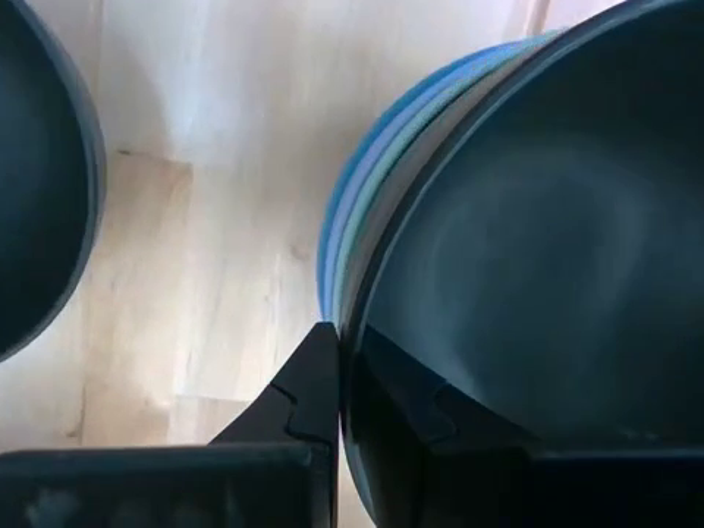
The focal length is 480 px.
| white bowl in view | false |
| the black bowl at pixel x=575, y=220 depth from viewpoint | 144 millimeters |
